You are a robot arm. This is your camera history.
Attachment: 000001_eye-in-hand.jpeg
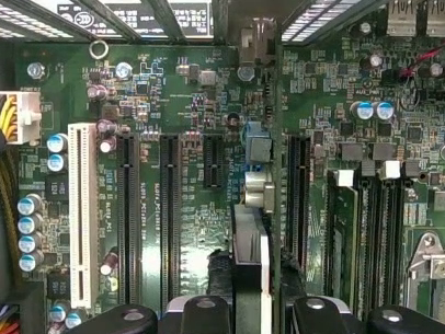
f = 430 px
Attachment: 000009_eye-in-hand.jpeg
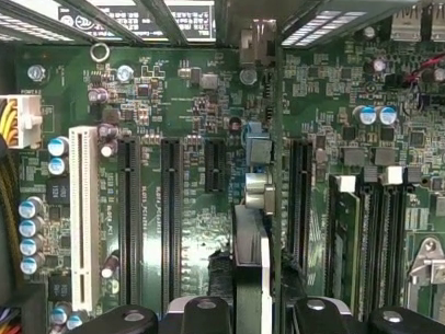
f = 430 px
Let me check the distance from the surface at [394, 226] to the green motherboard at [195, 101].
11.5 centimetres
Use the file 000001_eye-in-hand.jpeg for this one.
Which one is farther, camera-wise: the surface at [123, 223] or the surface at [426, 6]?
the surface at [123, 223]
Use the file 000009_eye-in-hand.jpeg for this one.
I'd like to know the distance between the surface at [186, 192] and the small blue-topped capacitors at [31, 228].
7.4 centimetres
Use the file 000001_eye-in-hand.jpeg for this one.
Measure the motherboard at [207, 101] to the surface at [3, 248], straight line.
12.1 centimetres
